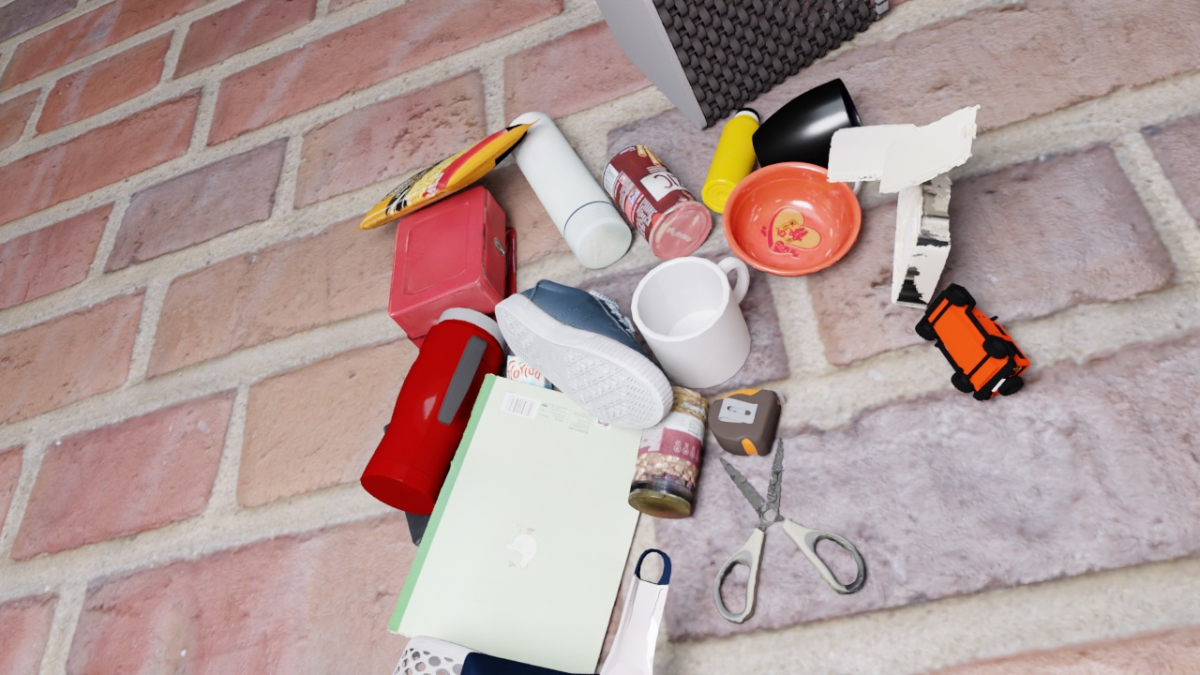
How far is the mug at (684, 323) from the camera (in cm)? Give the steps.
Opposite edges: (690, 256), (690, 388)
True size across the view ≈ 12.4 cm
Size in the image = 388 - 256 = 132 px
Focal length ≈ 860 px
Distance from the camera = focal length · true size / size in the image = 860 · 12.4 / 132 = 80.8 cm
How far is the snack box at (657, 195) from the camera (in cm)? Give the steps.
Opposite edges: (611, 158), (698, 248)
True size across the view ≈ 13.3 cm
Size in the image = √((698 - 611)² + (248 - 158)²) = 125 px
Distance from the camera = focal length · true size / size in the image = 860 · 13.3 / 125 = 91.5 cm
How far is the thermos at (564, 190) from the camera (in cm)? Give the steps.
Opposite edges: (516, 117), (616, 261)
True size across the view ≈ 20.1 cm
Size in the image = √((616 - 516)² + (261 - 117)²) = 175 px
Distance from the camera = focal length · true size / size in the image = 860 · 20.1 / 175 = 98.8 cm
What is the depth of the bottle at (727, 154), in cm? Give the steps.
Opposite edges: (752, 108), (715, 212)
True size across the view ≈ 11.7 cm
Size in the image = √((752 - 715)² + (212 - 108)²) = 110 px
Distance from the camera = focal length · true size / size in the image = 860 · 11.7 / 110 = 91.5 cm
